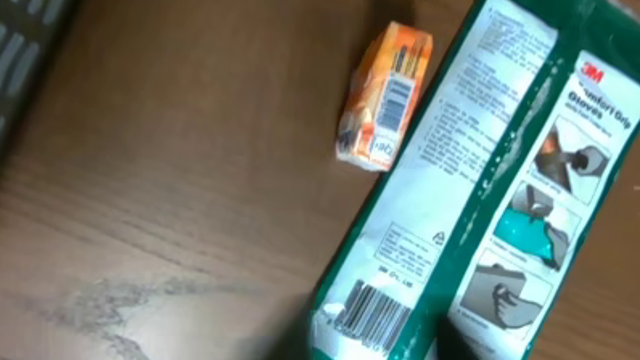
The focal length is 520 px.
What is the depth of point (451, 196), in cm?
31.5
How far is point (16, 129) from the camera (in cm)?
28.2
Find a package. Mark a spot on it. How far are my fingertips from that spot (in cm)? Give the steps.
Where the fingertips would meet: at (360, 322), depth ≈ 9.5 cm
Package: at (393, 65), depth ≈ 27.0 cm
Forward = object depth - fingertip depth = 27.0 - 9.5 = 17.5 cm
Right of the fingertips ≈ 1.5 cm
Down from the fingertips ≈ -7.1 cm
Distance = sqrt(forward^2 + right^2 + down^2) = sqrt(17.5^2 + 1.5^2 + (-7.1)^2) = 18.9 cm
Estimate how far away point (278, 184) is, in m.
0.310
